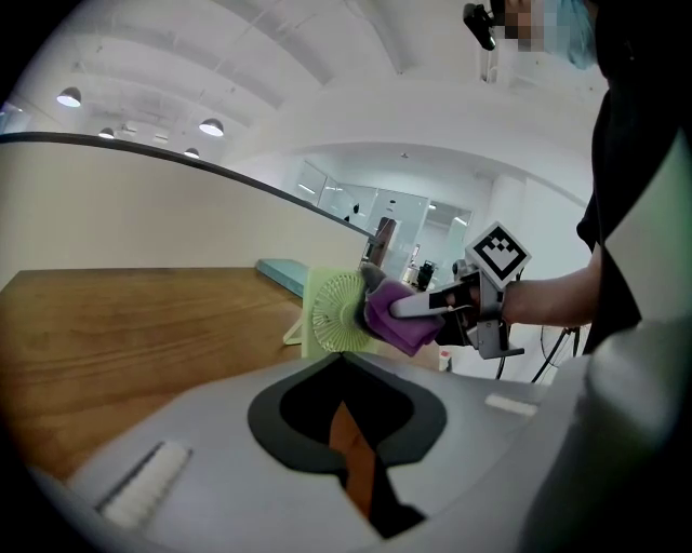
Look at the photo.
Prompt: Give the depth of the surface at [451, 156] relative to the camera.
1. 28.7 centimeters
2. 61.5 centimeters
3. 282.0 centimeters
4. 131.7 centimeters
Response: 4

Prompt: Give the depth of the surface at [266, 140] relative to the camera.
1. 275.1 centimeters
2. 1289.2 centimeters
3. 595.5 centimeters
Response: 1

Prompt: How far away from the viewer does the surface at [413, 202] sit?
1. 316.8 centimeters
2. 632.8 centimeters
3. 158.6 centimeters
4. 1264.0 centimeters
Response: 1

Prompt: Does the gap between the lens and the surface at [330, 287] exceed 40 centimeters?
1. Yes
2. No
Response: 2

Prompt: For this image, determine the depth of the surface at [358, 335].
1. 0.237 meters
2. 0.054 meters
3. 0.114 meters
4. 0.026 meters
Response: 1

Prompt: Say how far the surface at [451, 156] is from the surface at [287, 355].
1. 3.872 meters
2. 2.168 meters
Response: 2

